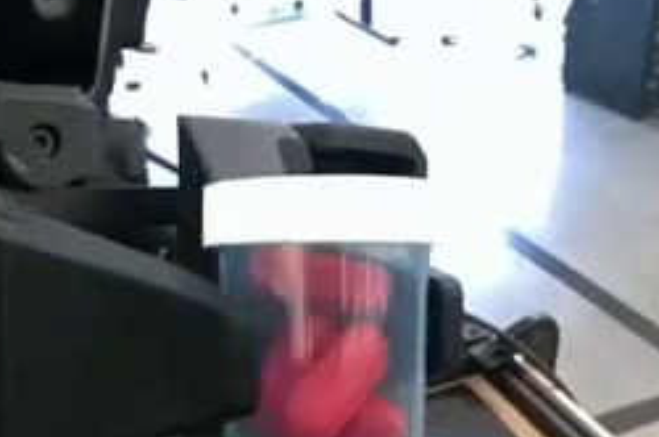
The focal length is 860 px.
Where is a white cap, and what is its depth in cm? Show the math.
Location: (317, 206)
Opposite edges: (203, 211), (435, 208)
Size in the image = sqrt((435 - 203)^2 + (211 - 208)^2) = 232 px
Actual size: about 2.5 cm
Depth = focal length * actual size / size in the image = 860 * 2.5 / 232 = 9.3 cm
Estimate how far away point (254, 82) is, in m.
3.971
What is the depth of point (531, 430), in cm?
60.2
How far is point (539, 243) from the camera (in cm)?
251.9
